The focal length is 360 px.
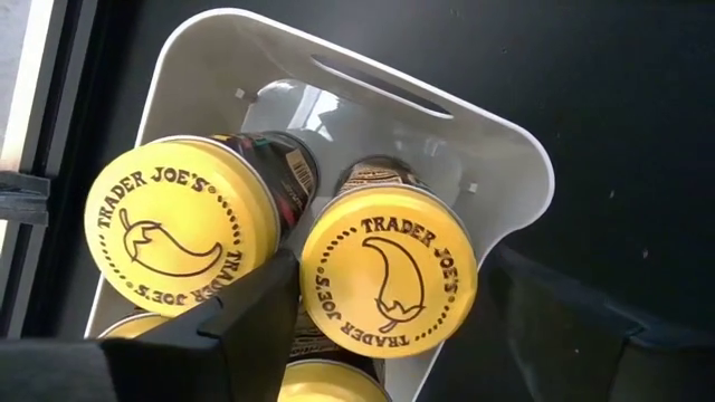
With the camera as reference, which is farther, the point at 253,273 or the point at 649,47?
the point at 649,47

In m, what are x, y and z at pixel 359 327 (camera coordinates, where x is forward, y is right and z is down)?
(0.094, 0.000, 0.032)

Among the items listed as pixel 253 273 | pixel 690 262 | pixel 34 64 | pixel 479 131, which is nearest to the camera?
pixel 253 273

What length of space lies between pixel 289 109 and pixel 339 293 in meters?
0.128

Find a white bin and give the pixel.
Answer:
(492, 169)

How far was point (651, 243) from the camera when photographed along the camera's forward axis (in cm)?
20.6

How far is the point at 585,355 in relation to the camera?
0.066 m

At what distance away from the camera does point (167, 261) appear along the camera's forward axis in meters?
0.093

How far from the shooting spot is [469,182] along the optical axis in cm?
18.8

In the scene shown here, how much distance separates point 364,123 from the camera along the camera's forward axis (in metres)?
0.193

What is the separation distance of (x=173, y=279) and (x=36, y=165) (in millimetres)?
158

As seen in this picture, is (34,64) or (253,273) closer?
(253,273)

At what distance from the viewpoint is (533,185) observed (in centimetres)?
12.6

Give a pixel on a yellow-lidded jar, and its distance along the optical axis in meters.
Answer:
[387, 267], 0.091 meters

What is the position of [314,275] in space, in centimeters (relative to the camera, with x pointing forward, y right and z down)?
(9.3, -1.2, 1.8)

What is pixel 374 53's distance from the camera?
19.0 cm

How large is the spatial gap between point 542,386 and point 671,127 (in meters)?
0.190

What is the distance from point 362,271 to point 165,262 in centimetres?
5.1

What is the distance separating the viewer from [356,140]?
7.70 inches
